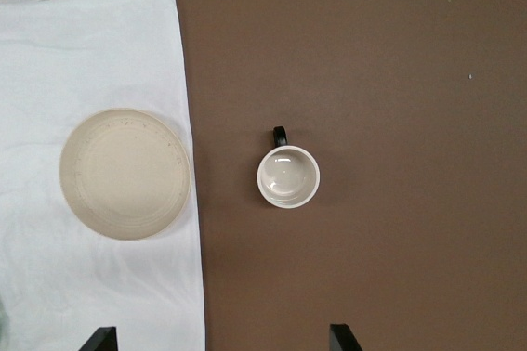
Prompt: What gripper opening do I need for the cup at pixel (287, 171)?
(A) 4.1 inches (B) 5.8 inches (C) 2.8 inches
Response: (A) 4.1 inches

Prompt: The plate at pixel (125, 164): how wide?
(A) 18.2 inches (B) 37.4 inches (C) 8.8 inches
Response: (C) 8.8 inches

